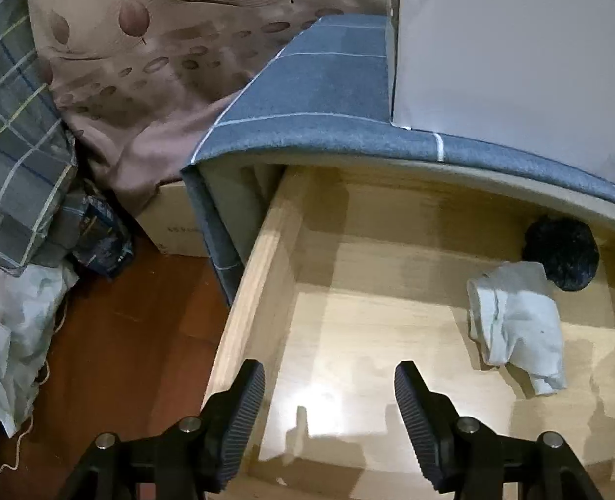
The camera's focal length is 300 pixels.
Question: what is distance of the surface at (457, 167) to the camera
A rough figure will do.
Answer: It's roughly 13 centimeters from the lens.

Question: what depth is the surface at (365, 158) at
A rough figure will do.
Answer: 14 centimeters or so.

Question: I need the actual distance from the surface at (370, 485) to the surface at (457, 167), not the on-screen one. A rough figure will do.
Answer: ~20 centimeters

